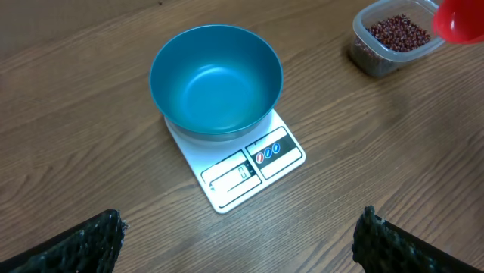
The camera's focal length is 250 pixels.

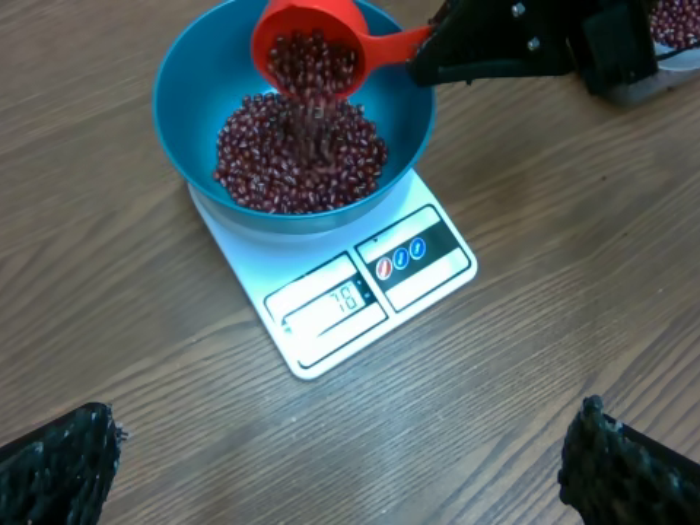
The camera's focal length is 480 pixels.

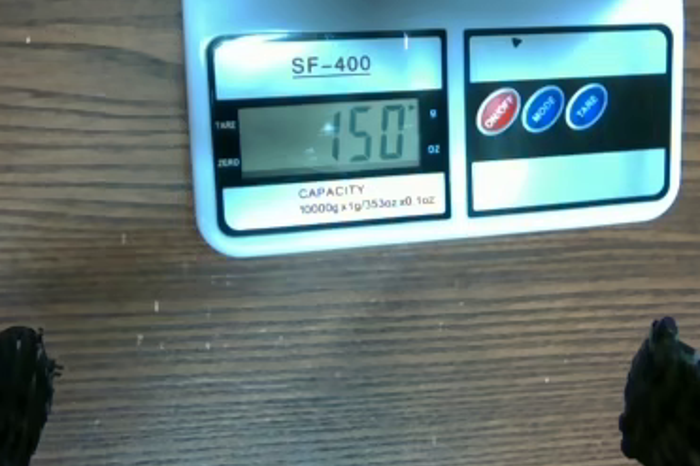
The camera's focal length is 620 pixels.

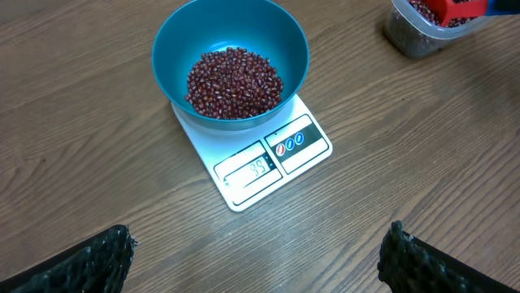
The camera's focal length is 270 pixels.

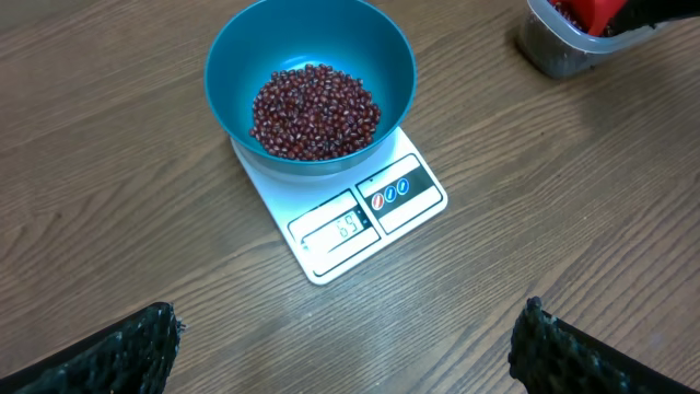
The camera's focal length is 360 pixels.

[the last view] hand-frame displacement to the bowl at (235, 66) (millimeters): 101 left, 39 up, 258 forward
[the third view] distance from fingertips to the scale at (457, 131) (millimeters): 101
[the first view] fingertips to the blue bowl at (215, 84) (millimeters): 304
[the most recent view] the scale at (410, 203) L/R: right
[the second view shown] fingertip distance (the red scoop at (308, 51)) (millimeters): 218
